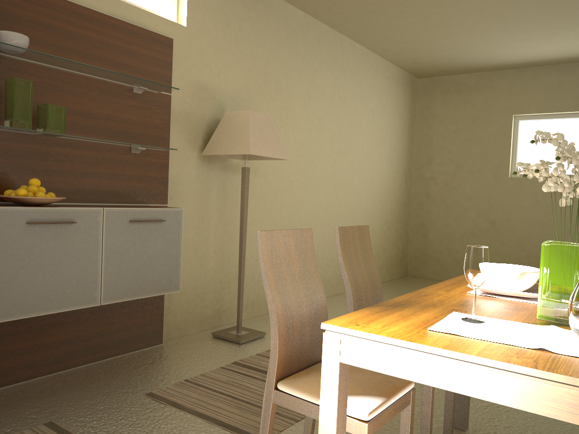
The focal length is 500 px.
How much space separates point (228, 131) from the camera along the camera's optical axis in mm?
3835

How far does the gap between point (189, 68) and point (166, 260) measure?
1534 mm

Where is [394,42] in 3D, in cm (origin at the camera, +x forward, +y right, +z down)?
(587, 123, -204)

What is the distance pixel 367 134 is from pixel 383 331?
17.0 feet

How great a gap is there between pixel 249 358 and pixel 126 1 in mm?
2626

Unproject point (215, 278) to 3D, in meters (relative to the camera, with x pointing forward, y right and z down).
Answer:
(4.22, -0.63, 0.52)

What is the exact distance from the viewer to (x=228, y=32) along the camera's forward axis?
4.17 meters

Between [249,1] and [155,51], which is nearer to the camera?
[155,51]

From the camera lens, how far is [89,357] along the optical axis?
10.7 ft

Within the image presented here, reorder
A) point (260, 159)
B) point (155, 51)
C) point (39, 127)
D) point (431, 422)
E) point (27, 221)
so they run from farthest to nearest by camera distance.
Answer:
1. point (260, 159)
2. point (155, 51)
3. point (39, 127)
4. point (27, 221)
5. point (431, 422)

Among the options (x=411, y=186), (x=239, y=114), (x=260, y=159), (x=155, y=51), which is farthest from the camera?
(x=411, y=186)

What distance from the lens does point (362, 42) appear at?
5.92 metres

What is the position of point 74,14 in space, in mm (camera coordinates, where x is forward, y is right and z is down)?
(3025, -1298, -1223)

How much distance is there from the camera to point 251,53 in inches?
174

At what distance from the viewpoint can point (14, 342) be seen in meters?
2.85

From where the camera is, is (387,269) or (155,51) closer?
(155,51)

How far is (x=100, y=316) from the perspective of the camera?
10.8ft

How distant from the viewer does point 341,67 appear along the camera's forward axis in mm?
5685

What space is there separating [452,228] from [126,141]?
17.2 feet

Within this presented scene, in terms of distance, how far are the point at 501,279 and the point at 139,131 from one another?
99.7 inches

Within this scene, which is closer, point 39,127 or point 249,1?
point 39,127

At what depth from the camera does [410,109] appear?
7362 mm

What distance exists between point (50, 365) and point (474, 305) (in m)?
2.59
